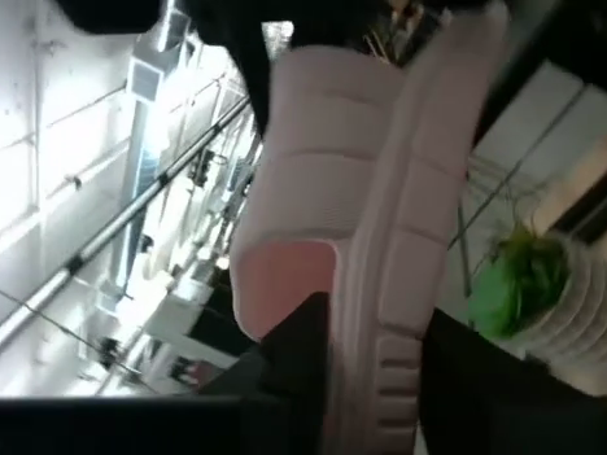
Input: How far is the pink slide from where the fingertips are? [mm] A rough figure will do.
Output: 25 mm.
